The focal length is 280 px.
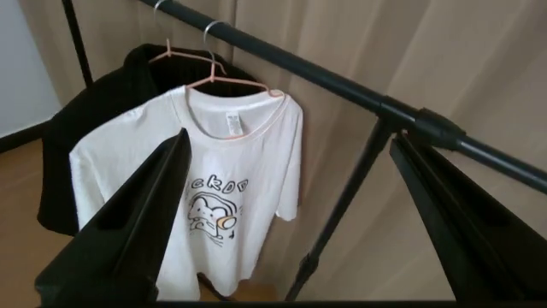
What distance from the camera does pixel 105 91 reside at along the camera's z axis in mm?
495

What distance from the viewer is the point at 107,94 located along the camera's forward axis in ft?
1.621

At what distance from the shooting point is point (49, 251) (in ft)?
3.782

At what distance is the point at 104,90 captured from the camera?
1.625ft

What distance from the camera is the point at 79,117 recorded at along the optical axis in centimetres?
49.8
